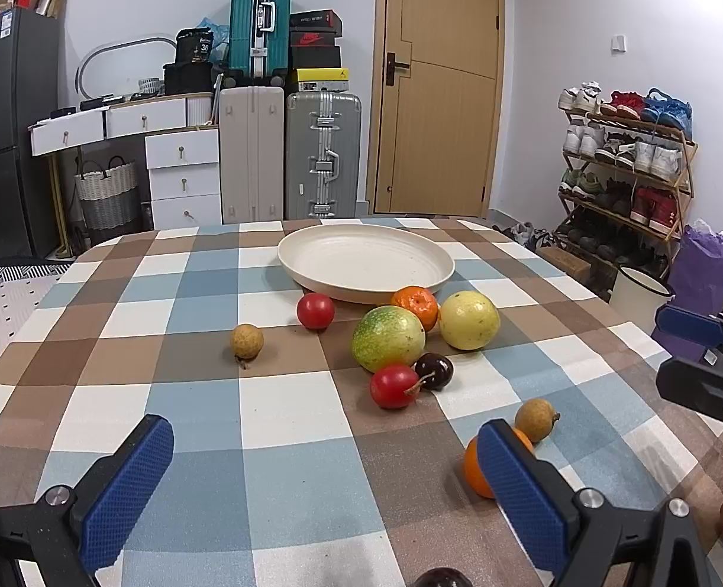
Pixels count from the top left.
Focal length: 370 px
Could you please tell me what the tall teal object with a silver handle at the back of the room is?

A suitcase

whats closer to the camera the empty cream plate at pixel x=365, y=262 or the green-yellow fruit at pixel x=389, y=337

the green-yellow fruit

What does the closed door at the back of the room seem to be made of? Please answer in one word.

Wood

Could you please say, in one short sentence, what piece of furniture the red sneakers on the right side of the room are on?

The red sneakers are on a shoe rack.

